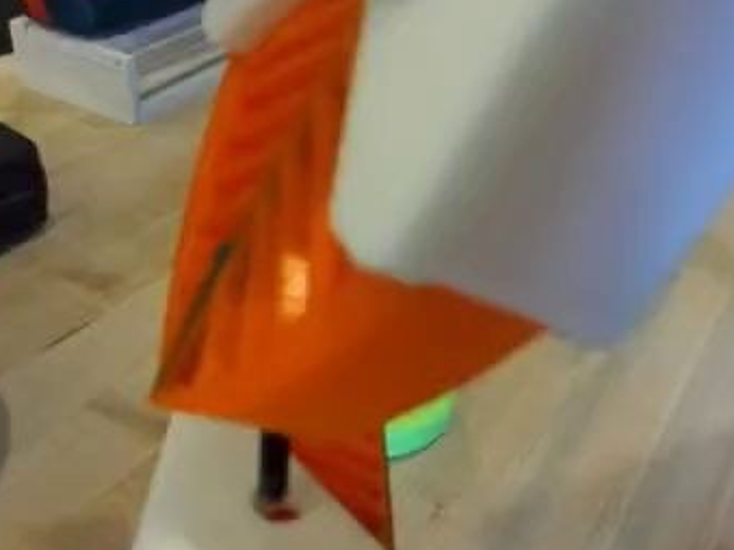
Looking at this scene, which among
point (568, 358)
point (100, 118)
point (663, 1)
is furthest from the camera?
point (100, 118)

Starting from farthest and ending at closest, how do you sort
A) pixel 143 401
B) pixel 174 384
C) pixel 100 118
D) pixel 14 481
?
pixel 100 118 → pixel 143 401 → pixel 14 481 → pixel 174 384

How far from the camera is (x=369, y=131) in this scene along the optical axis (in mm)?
84

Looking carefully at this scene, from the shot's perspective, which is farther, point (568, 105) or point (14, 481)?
point (14, 481)

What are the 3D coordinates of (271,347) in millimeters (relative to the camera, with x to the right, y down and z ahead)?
(-13, 10, 107)

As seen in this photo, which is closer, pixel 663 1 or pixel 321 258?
pixel 663 1

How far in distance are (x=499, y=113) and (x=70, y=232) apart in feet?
1.497

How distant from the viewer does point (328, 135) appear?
112mm

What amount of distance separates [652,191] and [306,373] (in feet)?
0.160

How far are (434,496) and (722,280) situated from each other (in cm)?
28.6

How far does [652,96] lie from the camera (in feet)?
0.254

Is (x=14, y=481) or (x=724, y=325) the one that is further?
(x=724, y=325)

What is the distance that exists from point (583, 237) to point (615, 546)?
0.973 feet

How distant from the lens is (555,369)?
431mm

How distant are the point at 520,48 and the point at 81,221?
0.467 meters

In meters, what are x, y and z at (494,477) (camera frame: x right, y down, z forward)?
(0.060, 0.095, 0.364)

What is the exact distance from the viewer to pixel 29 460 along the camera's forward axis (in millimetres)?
346

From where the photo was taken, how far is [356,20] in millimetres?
121

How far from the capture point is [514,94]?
7.4 centimetres

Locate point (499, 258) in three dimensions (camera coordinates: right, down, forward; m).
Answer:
(0.014, -0.002, 0.083)

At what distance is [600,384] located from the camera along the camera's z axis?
425mm

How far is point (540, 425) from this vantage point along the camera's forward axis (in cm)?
39.5

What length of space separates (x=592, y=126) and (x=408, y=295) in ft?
0.088
